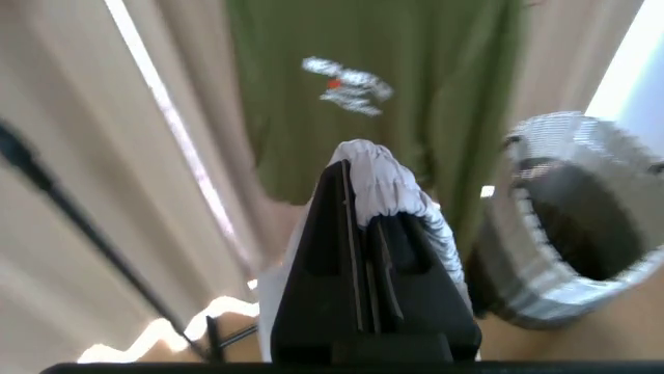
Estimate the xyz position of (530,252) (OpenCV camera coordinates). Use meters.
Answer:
(0.425, 0.141, 0.694)

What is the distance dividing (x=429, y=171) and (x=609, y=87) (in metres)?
1.094

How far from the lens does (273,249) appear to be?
1.010 m

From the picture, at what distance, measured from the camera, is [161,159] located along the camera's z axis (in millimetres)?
688

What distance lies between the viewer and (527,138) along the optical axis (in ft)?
2.949

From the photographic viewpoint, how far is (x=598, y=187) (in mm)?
898

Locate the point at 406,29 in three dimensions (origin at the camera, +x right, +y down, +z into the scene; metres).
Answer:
(0.097, -0.191, 0.411)

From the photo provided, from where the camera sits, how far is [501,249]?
802 millimetres

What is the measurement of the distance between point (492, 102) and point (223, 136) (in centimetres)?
52.1

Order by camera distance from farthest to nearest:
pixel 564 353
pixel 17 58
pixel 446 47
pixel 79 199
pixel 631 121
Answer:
pixel 631 121 → pixel 564 353 → pixel 79 199 → pixel 17 58 → pixel 446 47

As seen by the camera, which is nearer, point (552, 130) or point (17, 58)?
point (17, 58)

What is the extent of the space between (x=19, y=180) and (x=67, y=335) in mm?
524

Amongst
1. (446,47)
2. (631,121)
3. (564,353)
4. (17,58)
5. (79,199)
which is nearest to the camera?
(446,47)

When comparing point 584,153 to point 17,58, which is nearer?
point 17,58

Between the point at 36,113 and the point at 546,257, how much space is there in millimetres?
949

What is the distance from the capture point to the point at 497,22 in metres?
0.356

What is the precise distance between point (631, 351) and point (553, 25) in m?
0.872

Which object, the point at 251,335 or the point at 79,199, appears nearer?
the point at 79,199

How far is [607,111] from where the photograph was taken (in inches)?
47.55

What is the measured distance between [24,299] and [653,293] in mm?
1646

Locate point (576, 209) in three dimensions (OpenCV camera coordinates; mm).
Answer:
(738, 71, 981)

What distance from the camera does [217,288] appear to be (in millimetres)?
1019

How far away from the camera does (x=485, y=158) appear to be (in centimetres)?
47.7
